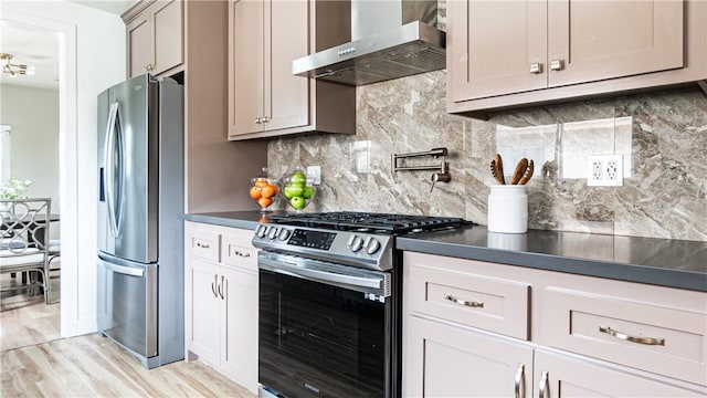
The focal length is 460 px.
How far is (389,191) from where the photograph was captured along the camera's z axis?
7.98 feet

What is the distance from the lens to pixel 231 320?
243 centimetres

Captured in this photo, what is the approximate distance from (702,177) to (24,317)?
4.51 m

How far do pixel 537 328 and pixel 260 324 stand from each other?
1.31 m

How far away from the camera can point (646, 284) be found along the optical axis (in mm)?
1078

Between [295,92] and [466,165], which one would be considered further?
[295,92]

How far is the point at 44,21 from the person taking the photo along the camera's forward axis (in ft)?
10.5

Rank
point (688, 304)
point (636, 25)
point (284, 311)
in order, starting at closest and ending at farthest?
point (688, 304), point (636, 25), point (284, 311)

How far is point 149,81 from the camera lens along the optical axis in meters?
2.71

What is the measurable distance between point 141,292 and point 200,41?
1.56m

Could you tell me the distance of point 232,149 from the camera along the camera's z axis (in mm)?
3018

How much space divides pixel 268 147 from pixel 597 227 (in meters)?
2.18

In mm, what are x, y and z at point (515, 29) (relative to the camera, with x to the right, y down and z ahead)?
(557, -584, 1599)

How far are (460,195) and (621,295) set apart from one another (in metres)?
1.04

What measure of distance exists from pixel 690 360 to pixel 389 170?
159cm

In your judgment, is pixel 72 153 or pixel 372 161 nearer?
pixel 372 161

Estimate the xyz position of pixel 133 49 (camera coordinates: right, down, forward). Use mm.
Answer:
(-1643, -1116, 3461)

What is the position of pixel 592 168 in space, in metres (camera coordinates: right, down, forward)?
(0.89, -0.11, 1.72)

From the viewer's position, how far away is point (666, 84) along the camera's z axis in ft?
4.30

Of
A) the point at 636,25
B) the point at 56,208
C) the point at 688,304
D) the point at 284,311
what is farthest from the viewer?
the point at 56,208

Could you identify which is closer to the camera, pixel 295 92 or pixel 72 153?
pixel 295 92

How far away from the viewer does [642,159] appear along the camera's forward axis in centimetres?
161

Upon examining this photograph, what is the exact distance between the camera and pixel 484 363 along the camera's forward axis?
1.39 metres
